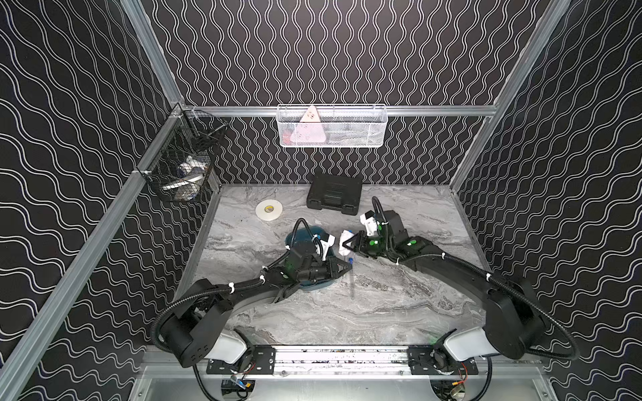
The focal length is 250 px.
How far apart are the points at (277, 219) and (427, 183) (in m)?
0.772
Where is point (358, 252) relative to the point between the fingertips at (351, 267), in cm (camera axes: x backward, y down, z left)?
6.2, -5.7, -1.6
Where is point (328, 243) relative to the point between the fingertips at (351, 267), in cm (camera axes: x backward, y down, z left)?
2.4, -8.1, 7.3
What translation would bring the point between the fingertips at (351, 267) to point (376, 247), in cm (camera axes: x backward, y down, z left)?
8.2, -7.6, -6.4
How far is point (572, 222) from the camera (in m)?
0.653
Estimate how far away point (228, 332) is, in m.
0.608
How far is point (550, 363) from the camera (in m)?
0.727
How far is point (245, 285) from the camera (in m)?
0.543
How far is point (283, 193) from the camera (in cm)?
120.8
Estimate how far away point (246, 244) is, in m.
1.023
